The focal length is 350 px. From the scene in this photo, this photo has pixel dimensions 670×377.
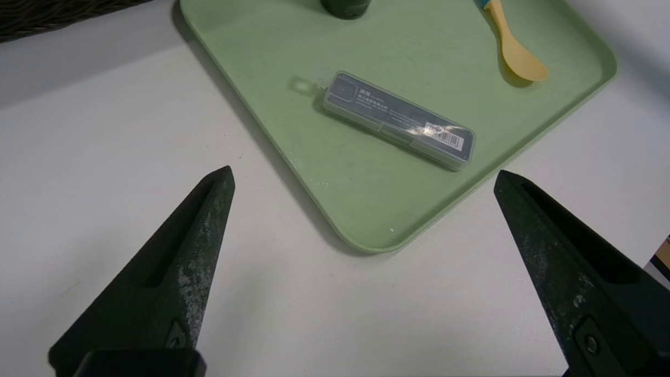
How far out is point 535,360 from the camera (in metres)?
0.243

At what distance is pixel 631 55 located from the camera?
40.3cm

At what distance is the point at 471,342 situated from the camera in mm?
238

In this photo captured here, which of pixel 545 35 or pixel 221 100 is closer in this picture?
pixel 221 100

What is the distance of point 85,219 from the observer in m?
0.215

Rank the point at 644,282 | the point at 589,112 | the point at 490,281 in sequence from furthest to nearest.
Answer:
the point at 589,112
the point at 490,281
the point at 644,282

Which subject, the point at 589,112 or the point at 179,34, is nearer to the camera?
the point at 179,34

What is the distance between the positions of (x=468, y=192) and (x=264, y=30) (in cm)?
21.5

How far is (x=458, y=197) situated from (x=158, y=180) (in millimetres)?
215

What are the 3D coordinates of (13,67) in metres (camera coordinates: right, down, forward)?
(-0.221, -0.083, 0.242)

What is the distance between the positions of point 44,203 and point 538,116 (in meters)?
0.397

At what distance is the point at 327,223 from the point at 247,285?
0.222 feet

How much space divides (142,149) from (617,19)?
542 mm

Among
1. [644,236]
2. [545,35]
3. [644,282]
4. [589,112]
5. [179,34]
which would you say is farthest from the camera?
[545,35]

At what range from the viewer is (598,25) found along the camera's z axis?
1.350 feet

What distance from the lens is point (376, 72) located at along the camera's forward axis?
30.8cm

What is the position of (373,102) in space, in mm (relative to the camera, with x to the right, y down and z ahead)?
(30, -67, 276)

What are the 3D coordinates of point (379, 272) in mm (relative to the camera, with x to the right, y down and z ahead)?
(31, 58, 243)

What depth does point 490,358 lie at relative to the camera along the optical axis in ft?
0.777

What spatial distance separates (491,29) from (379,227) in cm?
25.6

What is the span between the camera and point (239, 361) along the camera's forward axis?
0.204 metres

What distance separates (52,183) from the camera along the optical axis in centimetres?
21.9
